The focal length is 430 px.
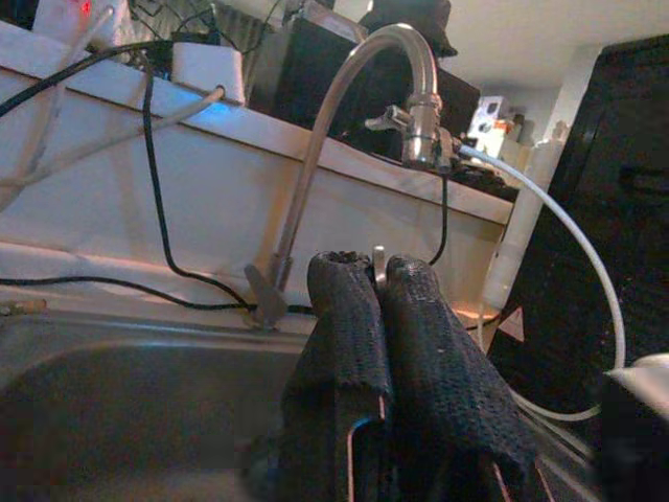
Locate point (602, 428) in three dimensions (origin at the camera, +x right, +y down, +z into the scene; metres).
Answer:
(0.077, 0.050, 0.120)

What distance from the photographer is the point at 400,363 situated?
2.61 inches

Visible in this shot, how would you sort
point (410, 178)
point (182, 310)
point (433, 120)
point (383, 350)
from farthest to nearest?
1. point (410, 178)
2. point (182, 310)
3. point (433, 120)
4. point (383, 350)

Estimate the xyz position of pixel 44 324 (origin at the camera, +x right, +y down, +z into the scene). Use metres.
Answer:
(-0.260, 0.062, 0.365)

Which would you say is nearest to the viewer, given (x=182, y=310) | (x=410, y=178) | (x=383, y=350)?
(x=383, y=350)

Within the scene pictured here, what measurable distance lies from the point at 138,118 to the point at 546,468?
0.54 metres

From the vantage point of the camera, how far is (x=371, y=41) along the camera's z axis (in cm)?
38.7

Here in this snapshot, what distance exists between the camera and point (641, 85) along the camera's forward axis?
45.9 cm

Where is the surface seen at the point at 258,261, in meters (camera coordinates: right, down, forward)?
(-0.100, 0.010, 0.528)

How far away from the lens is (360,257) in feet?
0.35

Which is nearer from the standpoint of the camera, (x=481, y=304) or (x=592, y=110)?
(x=592, y=110)

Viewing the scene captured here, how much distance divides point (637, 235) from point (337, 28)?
444 millimetres

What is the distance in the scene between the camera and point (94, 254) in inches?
17.51

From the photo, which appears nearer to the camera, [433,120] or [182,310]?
[433,120]

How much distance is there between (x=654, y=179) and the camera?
436mm

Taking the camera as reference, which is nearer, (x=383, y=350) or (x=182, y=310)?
(x=383, y=350)

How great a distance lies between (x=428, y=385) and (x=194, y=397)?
1.403 ft

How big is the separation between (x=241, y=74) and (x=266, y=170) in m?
0.11

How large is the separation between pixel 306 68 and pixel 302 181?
0.597ft

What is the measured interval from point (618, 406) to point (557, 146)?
49.9cm

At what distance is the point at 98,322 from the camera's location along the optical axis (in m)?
0.39

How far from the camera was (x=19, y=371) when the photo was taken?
304mm

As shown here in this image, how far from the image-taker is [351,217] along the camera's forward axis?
0.57 metres
